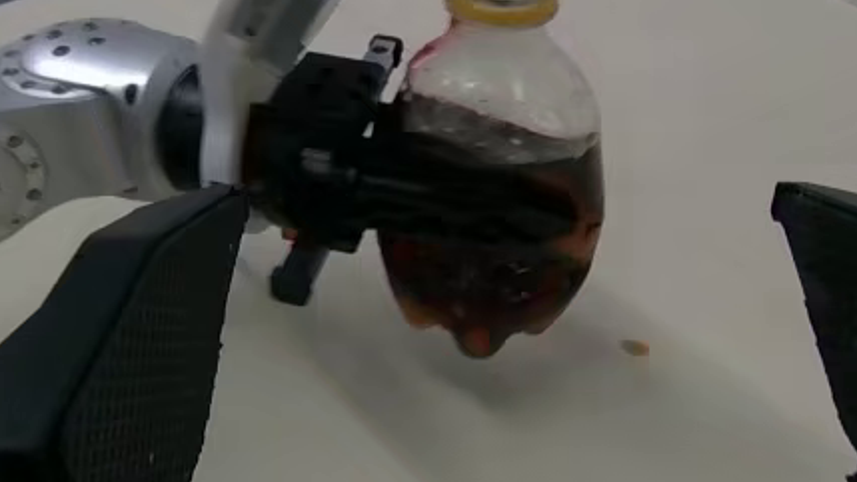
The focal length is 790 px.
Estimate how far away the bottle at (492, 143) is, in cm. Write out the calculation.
Real size ≈ 5.6 cm
Edge pixels: (422, 135), (601, 156)
Apparent size = √((601 − 422)² + (156 − 135)²) = 180 px
Depth = focal length × real size ÷ apparent size = 790 × 5.6 ÷ 180 = 24.6 cm
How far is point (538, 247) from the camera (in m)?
0.247
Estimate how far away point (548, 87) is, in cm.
23.0
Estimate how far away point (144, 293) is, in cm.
7.1
